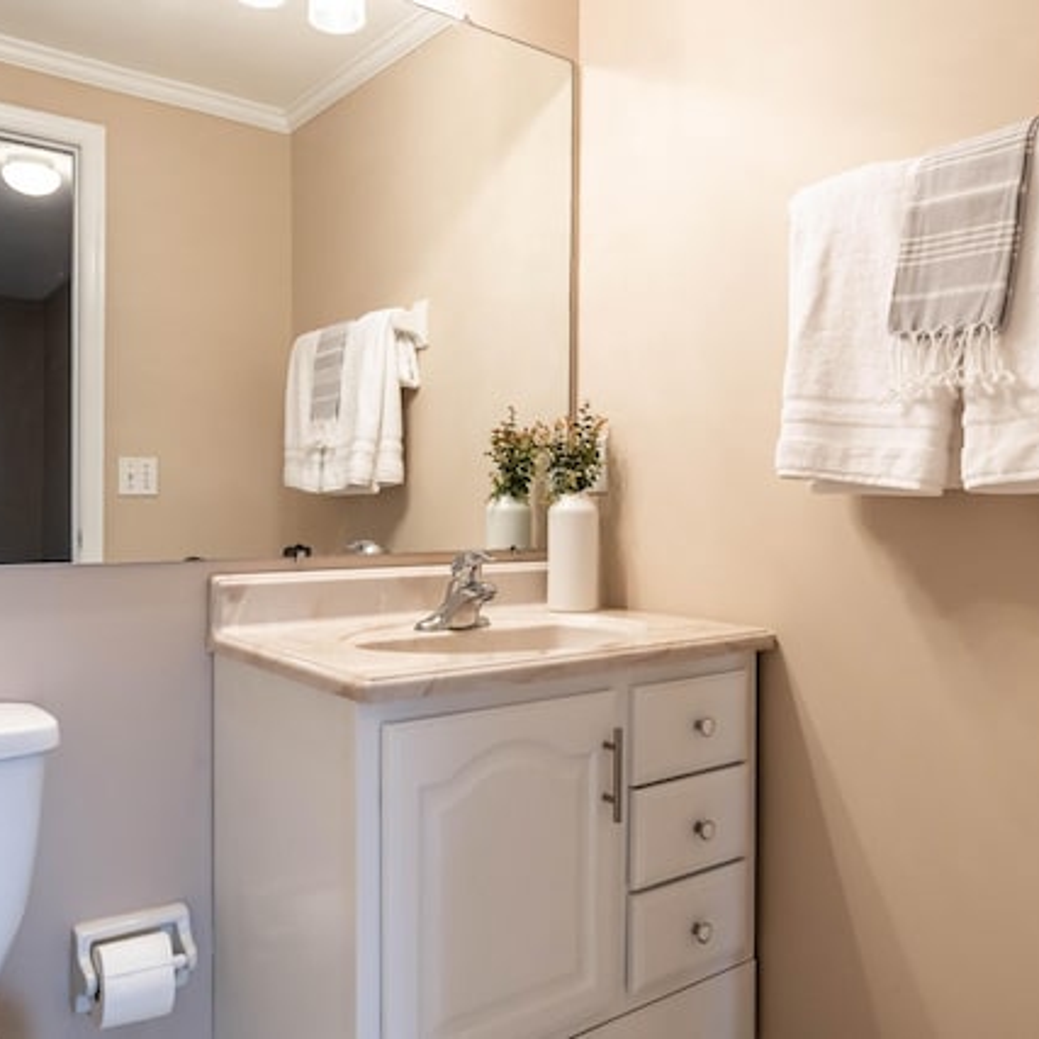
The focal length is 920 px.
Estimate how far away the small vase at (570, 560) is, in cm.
170.7
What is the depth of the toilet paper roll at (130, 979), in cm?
127.9
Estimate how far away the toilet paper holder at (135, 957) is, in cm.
133.4
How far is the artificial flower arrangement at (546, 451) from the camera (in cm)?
177.5
